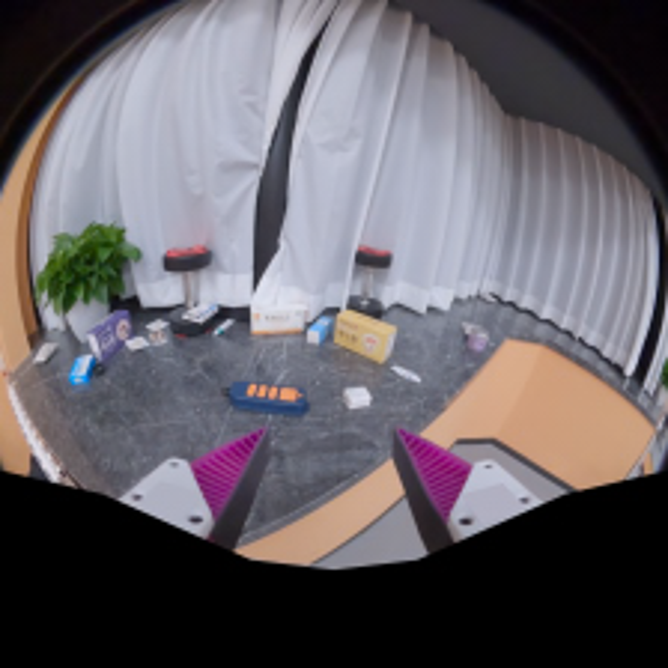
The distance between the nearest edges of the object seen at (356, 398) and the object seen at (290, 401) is 9.4 cm.
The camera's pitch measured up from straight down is 63 degrees.
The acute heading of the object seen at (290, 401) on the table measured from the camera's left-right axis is 3 degrees.
